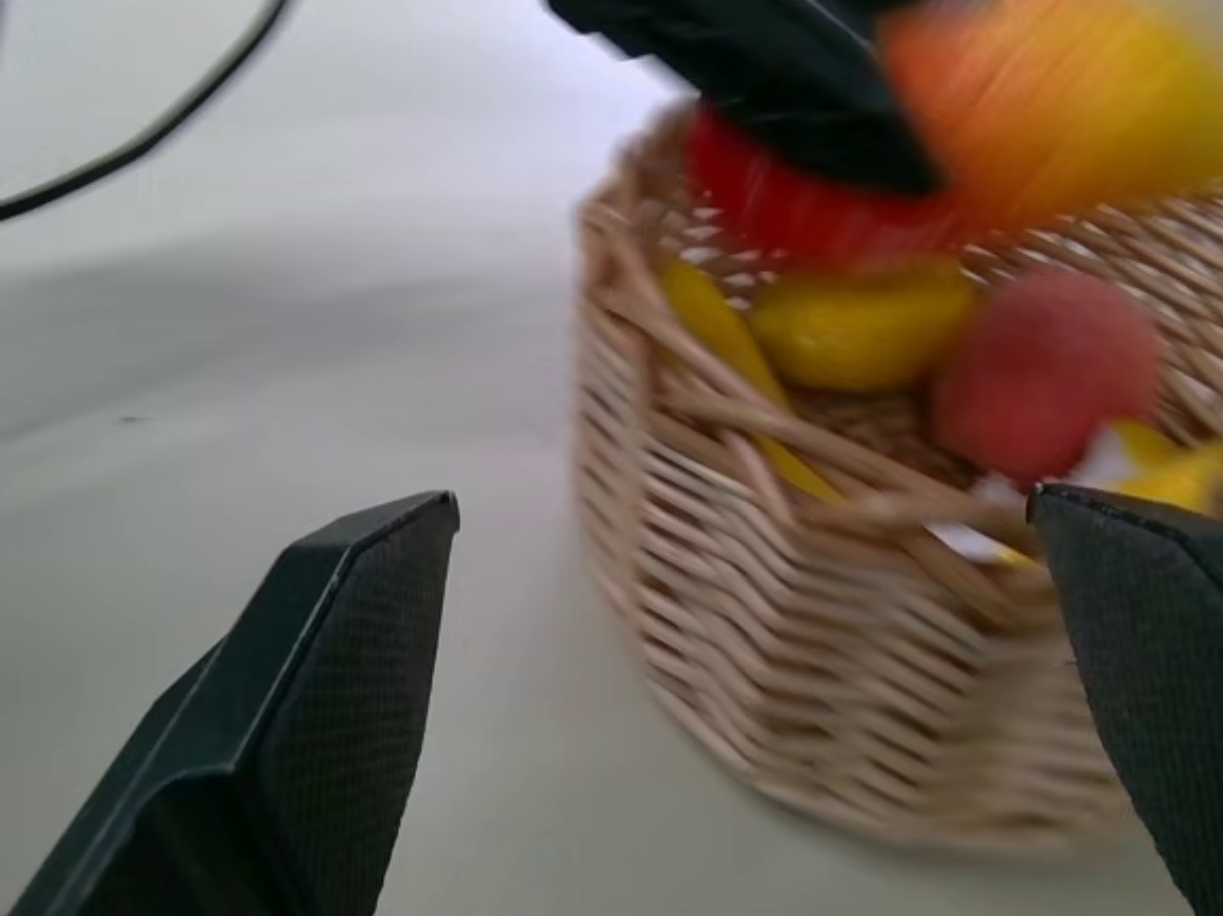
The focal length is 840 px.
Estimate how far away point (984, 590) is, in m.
0.123
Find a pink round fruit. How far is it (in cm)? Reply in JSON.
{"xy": [1041, 370], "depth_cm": 23.0}
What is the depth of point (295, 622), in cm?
6.6
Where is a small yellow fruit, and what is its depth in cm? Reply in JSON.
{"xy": [861, 325], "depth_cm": 24.9}
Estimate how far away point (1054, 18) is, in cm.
15.3
